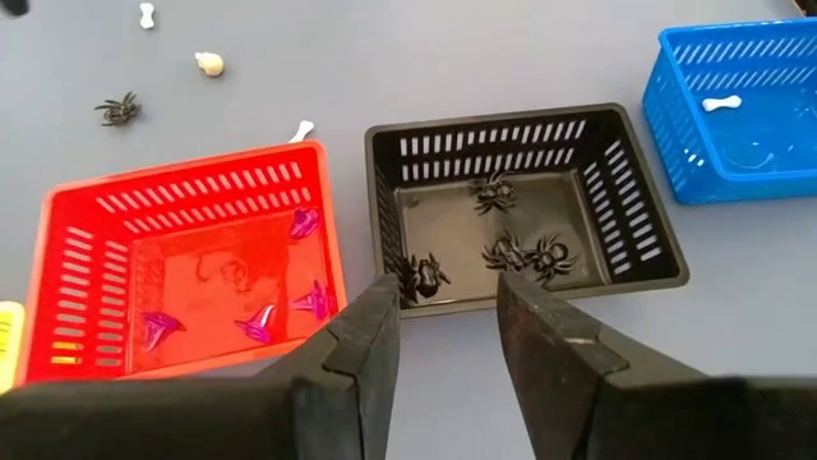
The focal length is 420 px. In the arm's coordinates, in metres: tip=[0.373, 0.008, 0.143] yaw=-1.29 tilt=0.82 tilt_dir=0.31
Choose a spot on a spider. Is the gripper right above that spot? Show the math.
Spider: at (120, 110)
Spot straight below the gripper: (432, 374)
Error right in the picture ≈ -0.231 m
Error up in the picture ≈ 0.187 m
Picture right, in the arm's axes = (cos(yaw), sin(yaw)) = (cos(-1.29), sin(-1.29)) = (0.277, -0.961)
Picture up, in the arm's axes = (-sin(yaw), cos(yaw)) = (0.961, 0.277)
Move = error right * picture right + error up * picture up = -0.231 * (0.277, -0.961) + 0.187 * (0.961, 0.277) = (0.116, 0.274) m
New position = tip + move = (0.373, 0.008) + (0.116, 0.274) = (0.489, 0.282) m
Length of the move = sqrt(0.116^2 + 0.274^2) = 0.298 m
Lined up (within 0.02 m)? 0.298 >= 0.02, so no
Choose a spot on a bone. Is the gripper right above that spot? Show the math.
Bone: at (730, 102)
Spot straight below the gripper: (432, 374)
Error right in the picture ≈ 0.222 m
Error up in the picture ≈ 0.185 m
Picture right, in the arm's axes = (cos(yaw), sin(yaw)) = (cos(-1.29), sin(-1.29)) = (0.277, -0.961)
Picture up, in the arm's axes = (-sin(yaw), cos(yaw)) = (0.961, 0.277)
Move = error right * picture right + error up * picture up = 0.222 * (0.277, -0.961) + 0.185 * (0.961, 0.277) = (0.239, -0.162) m
New position = tip + move = (0.373, 0.008) + (0.239, -0.162) = (0.612, -0.154) m
Length of the move = sqrt(0.239^2 + (-0.162)^2) = 0.289 m
Lined up (within 0.02 m)? 0.289 >= 0.02, so no
